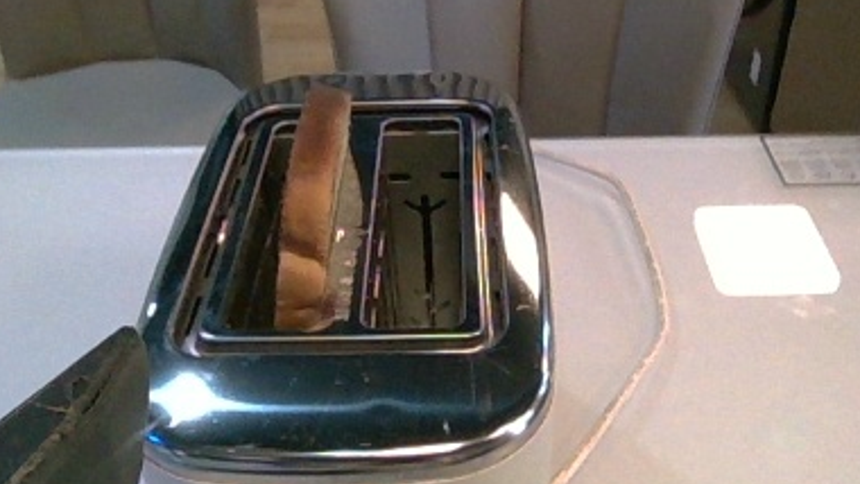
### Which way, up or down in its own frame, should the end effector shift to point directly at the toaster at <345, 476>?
down

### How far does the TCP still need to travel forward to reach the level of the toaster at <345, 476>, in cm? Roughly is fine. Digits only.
11

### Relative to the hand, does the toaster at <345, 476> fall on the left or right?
left

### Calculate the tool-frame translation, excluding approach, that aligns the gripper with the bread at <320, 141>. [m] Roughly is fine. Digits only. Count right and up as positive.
-0.06, -0.10

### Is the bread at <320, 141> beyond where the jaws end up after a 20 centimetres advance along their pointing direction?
yes

